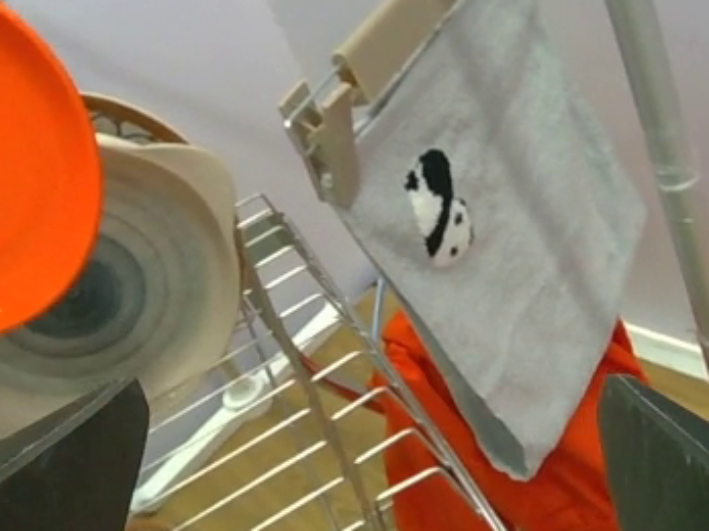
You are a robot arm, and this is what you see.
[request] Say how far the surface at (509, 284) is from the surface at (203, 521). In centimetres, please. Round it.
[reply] I get 54 centimetres.
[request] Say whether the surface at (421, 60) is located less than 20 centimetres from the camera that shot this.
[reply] No
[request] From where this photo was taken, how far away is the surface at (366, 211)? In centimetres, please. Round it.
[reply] It's about 39 centimetres away.
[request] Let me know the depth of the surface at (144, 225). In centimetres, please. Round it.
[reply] The surface at (144, 225) sits about 45 centimetres away.
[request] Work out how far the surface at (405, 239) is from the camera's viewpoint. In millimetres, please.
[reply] 414 millimetres.
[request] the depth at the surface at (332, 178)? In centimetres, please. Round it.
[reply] About 37 centimetres.
